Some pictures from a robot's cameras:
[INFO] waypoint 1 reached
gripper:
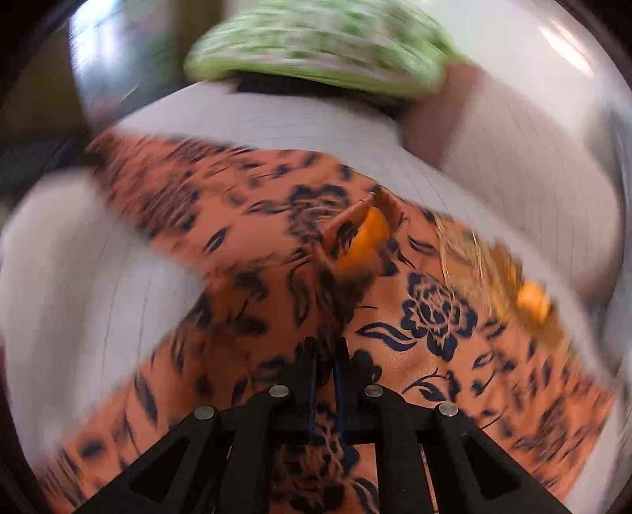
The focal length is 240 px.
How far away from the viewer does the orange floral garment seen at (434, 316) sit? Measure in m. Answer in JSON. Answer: {"estimate_m": 0.124}
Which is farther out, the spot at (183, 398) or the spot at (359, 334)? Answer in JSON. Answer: {"estimate": "spot at (359, 334)"}
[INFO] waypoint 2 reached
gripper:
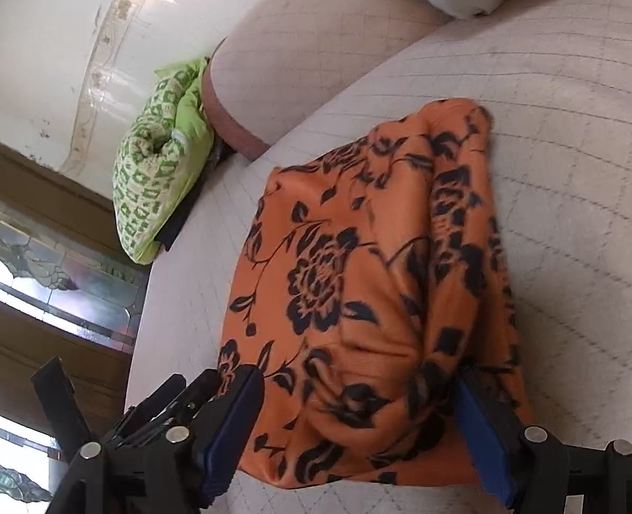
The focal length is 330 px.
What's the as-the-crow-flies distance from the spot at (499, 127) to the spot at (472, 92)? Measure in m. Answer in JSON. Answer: {"estimate_m": 0.058}
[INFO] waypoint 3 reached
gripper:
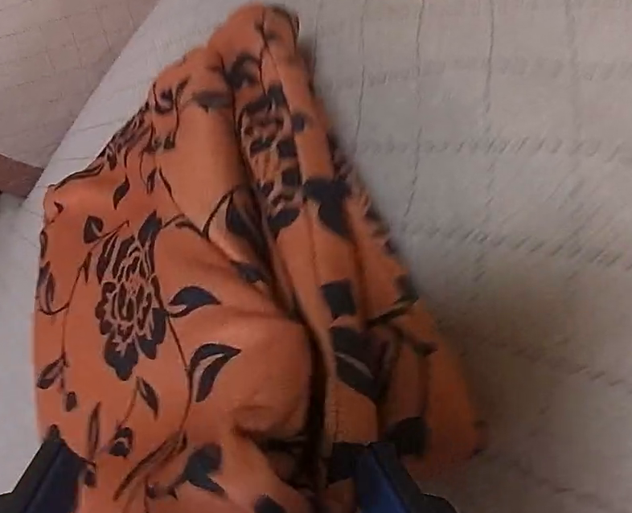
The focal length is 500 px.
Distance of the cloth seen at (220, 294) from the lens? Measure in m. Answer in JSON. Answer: {"estimate_m": 0.144}
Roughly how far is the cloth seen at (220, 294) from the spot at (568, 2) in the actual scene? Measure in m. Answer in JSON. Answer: {"estimate_m": 0.160}
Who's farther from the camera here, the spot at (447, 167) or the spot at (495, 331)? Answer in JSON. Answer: {"estimate": "spot at (447, 167)"}
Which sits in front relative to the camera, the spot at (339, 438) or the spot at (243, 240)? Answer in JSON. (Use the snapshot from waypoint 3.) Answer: {"estimate": "spot at (339, 438)"}
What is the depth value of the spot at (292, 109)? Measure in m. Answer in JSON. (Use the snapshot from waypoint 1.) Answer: {"estimate_m": 0.217}
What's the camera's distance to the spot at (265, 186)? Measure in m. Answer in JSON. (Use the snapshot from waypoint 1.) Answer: {"estimate_m": 0.147}
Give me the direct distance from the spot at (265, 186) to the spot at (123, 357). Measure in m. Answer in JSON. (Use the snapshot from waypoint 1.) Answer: {"estimate_m": 0.129}
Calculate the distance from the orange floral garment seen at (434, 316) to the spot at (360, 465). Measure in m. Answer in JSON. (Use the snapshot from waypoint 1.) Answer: {"estimate_m": 0.086}
